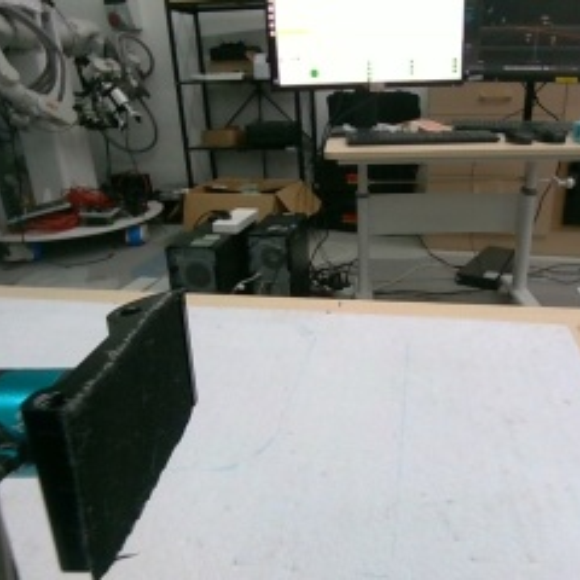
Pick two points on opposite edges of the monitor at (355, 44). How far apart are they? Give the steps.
Actual size ≈ 60.9 cm
Endpoints: (269, 44), (462, 44)
Size in the image = 462 − 269 = 193 px
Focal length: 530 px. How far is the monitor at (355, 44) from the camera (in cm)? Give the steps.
Distance = focal length × actual size / size in the image = 530 × 60.9 / 193 = 167.2 cm
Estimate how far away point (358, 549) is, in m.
0.231
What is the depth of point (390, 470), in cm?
27.7
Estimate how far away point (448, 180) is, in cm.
249.8
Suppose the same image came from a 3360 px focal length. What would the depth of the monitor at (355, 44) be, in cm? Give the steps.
Distance = focal length × actual size / size in the image = 3360 × 60.9 / 193 = 1060.2 cm
